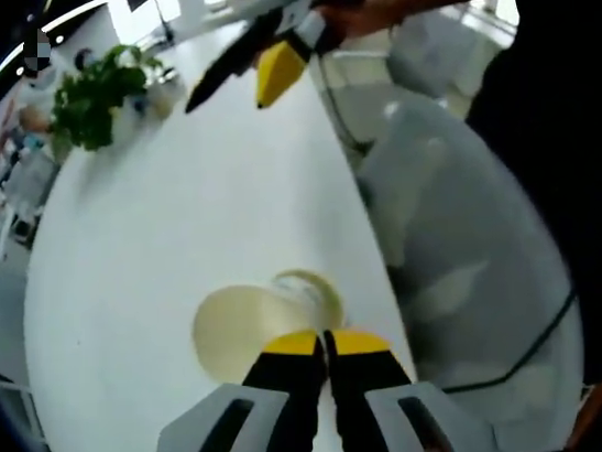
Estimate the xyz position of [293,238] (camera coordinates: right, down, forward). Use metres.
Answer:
(-0.010, 0.017, 0.310)

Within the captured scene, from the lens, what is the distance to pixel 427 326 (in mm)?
243

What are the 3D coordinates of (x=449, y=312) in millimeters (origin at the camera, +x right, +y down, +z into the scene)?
(169, 100, 217)

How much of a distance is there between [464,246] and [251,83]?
24.39 inches

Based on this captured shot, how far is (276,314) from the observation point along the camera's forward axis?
95 mm

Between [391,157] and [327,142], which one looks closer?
[391,157]

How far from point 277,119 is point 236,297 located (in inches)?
16.49

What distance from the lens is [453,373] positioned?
0.596 feet

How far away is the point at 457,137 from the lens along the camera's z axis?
0.192 meters

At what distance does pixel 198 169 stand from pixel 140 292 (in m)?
0.243

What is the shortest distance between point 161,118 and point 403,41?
1178 mm

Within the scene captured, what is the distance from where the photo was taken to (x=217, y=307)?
10.2cm

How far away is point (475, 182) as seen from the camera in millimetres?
183

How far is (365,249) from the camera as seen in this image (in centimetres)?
29.0

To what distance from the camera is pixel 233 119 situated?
464 mm

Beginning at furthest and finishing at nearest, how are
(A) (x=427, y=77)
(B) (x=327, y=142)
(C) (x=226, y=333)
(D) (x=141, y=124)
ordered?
(A) (x=427, y=77)
(D) (x=141, y=124)
(B) (x=327, y=142)
(C) (x=226, y=333)

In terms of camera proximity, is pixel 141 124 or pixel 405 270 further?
pixel 141 124

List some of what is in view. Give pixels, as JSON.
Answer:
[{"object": "leafy potted plant", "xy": [98, 95]}]
